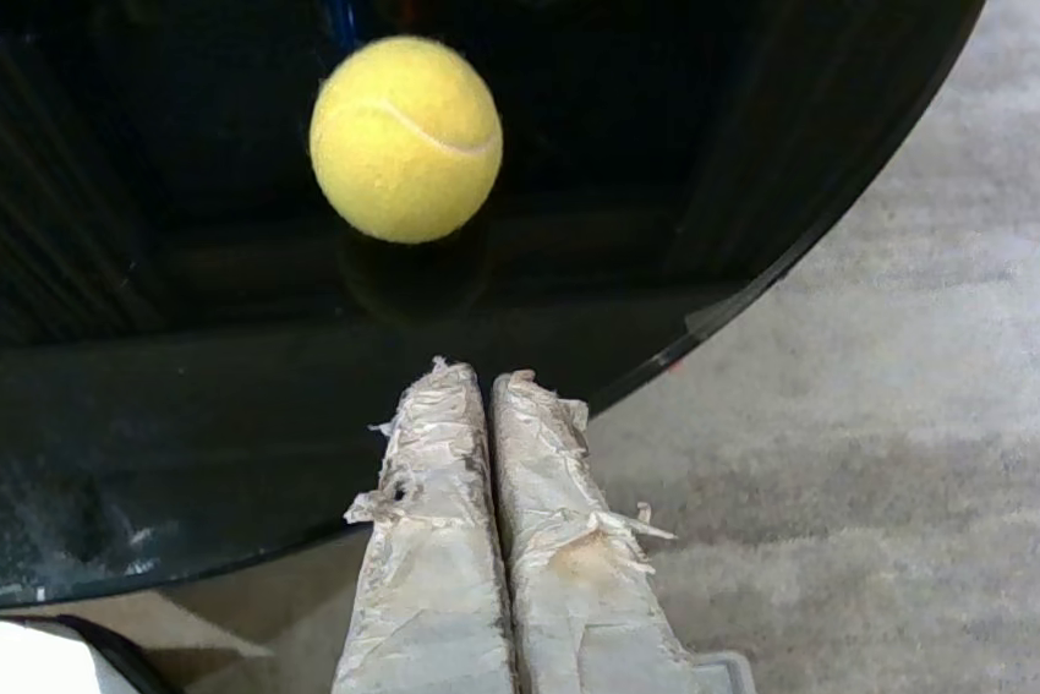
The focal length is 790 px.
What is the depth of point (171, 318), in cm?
28.9
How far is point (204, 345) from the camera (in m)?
0.285
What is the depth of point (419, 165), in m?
0.244
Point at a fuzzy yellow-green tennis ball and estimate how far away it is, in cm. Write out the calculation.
Location: (406, 137)
Edges: (335, 70), (478, 212)
Span in pixels = sqrt((478 - 335)^2 + (212 - 70)^2) = 202 px
Real span ≈ 6.4 cm
Depth = focal length * real span / span in pixels = 790 * 6.4 / 202 = 25.0 cm
